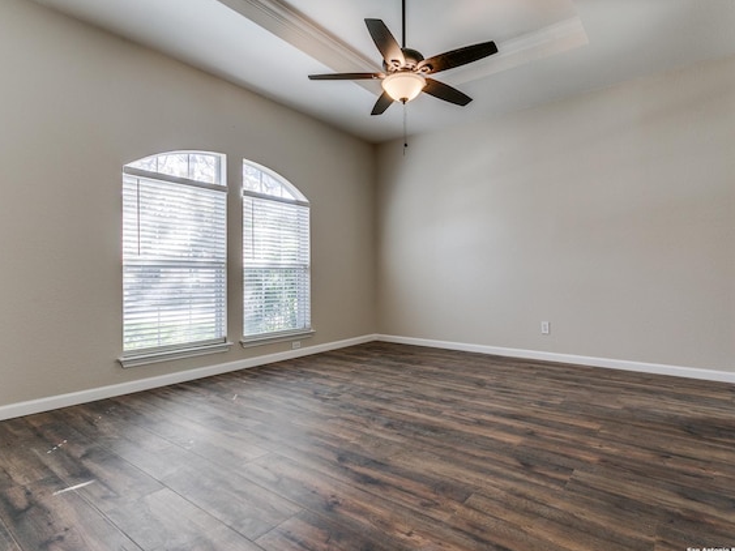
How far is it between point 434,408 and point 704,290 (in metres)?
2.81

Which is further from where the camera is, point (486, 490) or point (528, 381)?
point (528, 381)

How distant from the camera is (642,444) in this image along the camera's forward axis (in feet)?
7.31

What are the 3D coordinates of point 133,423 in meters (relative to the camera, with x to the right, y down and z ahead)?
(-1.58, 1.00, 2.72)

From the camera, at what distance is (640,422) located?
2.56 m

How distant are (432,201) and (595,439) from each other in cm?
370

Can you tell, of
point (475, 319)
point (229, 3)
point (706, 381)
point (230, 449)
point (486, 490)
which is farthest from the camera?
point (475, 319)

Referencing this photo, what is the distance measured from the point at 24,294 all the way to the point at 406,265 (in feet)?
13.5

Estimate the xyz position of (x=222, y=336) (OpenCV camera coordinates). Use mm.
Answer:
(-1482, 624, 4095)

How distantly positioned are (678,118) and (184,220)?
15.7 feet

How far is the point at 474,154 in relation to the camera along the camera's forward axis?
16.4ft

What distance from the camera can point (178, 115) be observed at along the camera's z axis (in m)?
3.73

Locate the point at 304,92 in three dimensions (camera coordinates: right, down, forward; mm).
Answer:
(-665, -1968, 4249)

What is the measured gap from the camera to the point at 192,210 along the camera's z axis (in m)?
3.84

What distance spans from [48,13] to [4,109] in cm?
83

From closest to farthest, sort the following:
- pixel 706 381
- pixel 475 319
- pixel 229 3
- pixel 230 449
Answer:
1. pixel 230 449
2. pixel 229 3
3. pixel 706 381
4. pixel 475 319

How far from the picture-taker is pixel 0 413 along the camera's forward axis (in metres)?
2.81

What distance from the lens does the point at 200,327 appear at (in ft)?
12.9

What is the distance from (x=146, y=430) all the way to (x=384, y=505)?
69.2 inches

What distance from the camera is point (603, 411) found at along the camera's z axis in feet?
9.08

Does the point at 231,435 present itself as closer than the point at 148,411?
Yes

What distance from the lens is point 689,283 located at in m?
3.60

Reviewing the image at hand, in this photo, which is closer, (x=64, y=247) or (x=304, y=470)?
(x=304, y=470)
